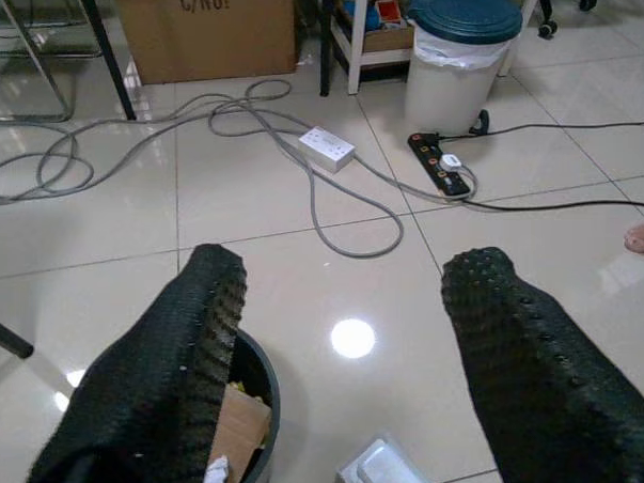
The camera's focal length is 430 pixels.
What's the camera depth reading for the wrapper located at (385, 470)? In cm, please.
69.7
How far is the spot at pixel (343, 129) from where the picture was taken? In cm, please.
122.2
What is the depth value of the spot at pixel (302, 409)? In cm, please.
75.5
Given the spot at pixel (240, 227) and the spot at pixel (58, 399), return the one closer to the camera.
spot at pixel (58, 399)
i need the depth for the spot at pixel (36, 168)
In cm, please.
110.4
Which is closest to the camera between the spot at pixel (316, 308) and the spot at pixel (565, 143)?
spot at pixel (316, 308)
